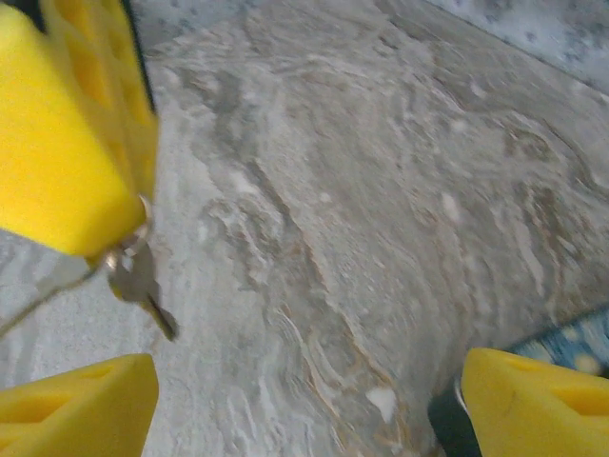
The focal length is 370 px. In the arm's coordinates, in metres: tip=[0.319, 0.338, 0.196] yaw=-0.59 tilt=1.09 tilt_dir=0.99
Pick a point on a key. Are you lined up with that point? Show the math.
Key: at (131, 280)
Where the gripper would land, going straight down: (319, 451)
Offset right in the image ≈ -0.038 m
Offset up in the image ≈ 0.012 m
Image right, in the arm's axes = (cos(yaw), sin(yaw)) = (cos(-0.59), sin(-0.59)) = (0.831, -0.556)
Image up, in the arm's axes = (-sin(yaw), cos(yaw)) = (0.556, 0.831)
Move = offset right × image right + offset up × image up = -0.038 × (0.831, -0.556) + 0.012 × (0.556, 0.831) = (-0.025, 0.031) m
Target = tip + move = (0.319, 0.338) + (-0.025, 0.031) = (0.294, 0.369) m
Length of the move = √((-0.025)² + 0.031²) = 0.040 m
Lined up (within 0.02 m)? 0.040 ≥ 0.02, so no
